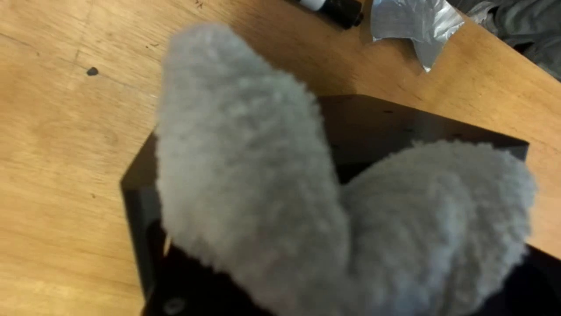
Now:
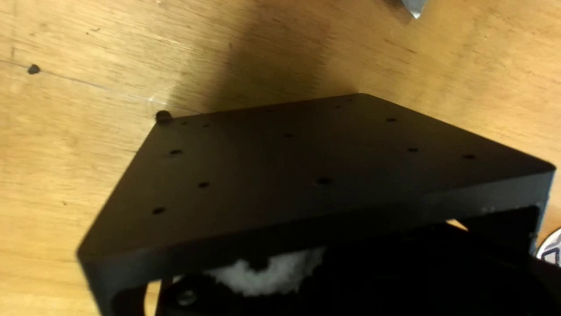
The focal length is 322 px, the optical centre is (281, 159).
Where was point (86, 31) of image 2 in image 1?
[146, 45]
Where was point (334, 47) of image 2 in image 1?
[355, 86]
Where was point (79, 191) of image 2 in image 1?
[109, 186]
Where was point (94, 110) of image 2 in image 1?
[138, 114]
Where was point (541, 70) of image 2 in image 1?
[522, 127]
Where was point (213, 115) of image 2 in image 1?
hidden
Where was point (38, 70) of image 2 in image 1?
[96, 73]
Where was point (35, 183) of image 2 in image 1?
[70, 174]
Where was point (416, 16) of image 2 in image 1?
[427, 69]
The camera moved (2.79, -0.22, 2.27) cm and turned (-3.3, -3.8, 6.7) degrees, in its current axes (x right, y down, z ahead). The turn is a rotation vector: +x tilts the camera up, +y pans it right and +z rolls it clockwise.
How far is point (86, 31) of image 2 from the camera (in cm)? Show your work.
Same point in image 1: (146, 45)
Lens distortion: small
With the camera's turn undone = (146, 45) rotated by (3.3, 3.8, -6.7) degrees = (155, 42)
Disparity in x = 155 - 86 = 69 px
Pixels from centre = 155 - 281 = -126 px
Depth = (focal length × move right - pixels from centre × move ahead) / disparity = (322 × 2.79 - (-126) × 2.27) / 69 = (898.38 - (-286.02)) / 69 = 1184.4 / 69 = 17.2 cm
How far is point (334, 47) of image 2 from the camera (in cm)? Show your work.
Same point in image 1: (355, 86)
Lens distortion: small
With the camera's turn undone = (355, 86) rotated by (3.3, 3.8, -6.7) degrees = (369, 55)
Disparity in x = 369 - 334 = 35 px
Pixels from centre = 369 - 281 = 88 px
Depth = (focal length × move right - pixels from centre × move ahead) / disparity = (322 × 2.79 - 88 × 2.27) / 35 = (898.38 - 199.76) / 35 = 698.62 / 35 = 20.0 cm
